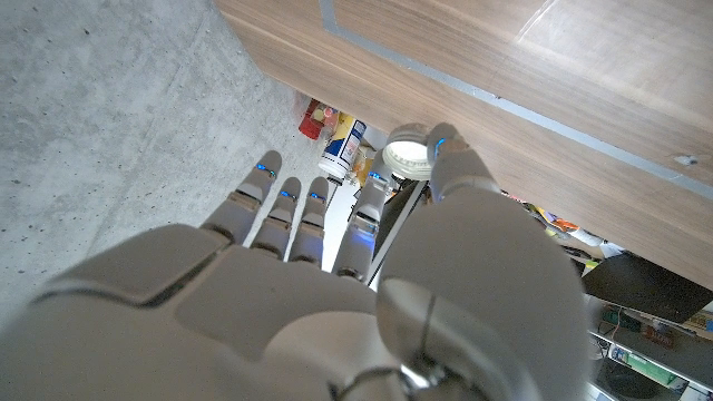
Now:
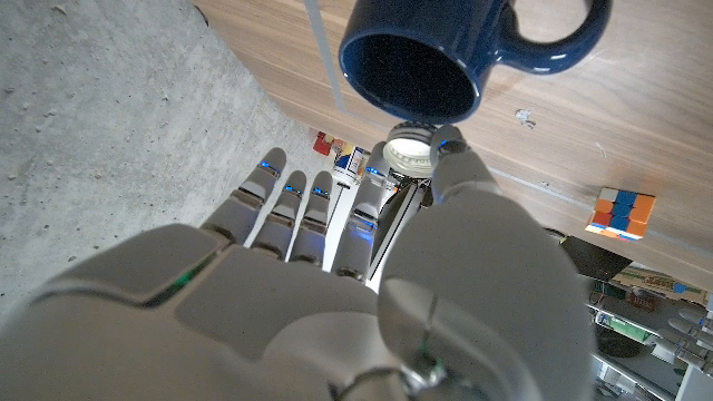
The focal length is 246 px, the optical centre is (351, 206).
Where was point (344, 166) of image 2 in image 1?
[336, 153]
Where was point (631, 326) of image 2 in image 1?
[652, 366]
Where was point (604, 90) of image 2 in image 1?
out of view
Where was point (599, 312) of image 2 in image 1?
[613, 345]
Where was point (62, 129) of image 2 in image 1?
out of view
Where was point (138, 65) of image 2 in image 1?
out of view
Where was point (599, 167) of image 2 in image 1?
out of view
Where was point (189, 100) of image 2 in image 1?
out of view
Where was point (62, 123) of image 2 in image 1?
out of view
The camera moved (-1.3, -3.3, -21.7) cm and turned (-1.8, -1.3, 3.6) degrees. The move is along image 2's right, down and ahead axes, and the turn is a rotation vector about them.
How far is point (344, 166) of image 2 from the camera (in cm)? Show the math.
Same point in image 1: (336, 153)
Lens distortion: small
Without the rotation = (336, 153) rotated by (1.8, 1.3, -3.6) degrees = (338, 146)
Disparity in y = 146 - 166 = -20 px
Pixels from centre = 146 - 206 = -60 px
Depth = (focal length * move down - pixels from centre * move ahead) / disparity = (246 * (-3.3) - (-60) * (-21.7)) / (-20) = (-811.8 - 1302) / (-20) = -2113.8 / (-20) = 105.7 cm
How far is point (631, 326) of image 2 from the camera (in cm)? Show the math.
Same point in image 1: (652, 366)
Lens distortion: small, but non-square pixels can throw off triangulation
Estimated depth ≈ 166.9 cm
